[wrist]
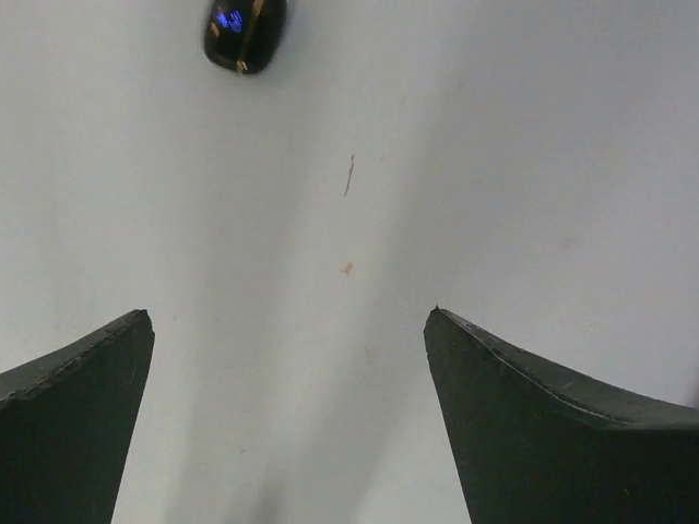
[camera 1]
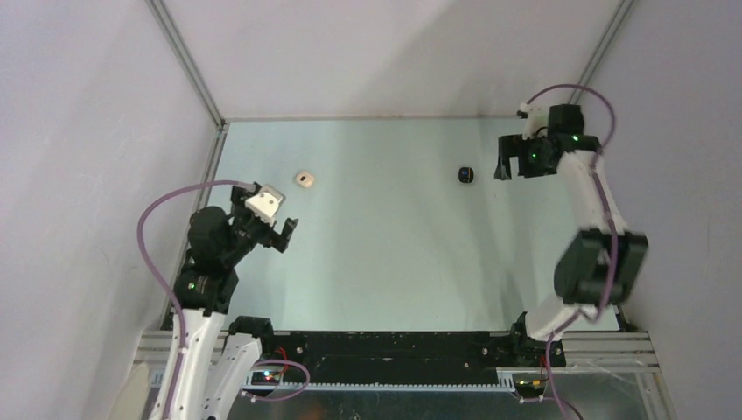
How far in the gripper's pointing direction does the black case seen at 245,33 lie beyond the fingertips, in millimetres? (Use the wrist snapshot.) 196 mm.
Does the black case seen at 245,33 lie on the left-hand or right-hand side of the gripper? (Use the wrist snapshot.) Left.
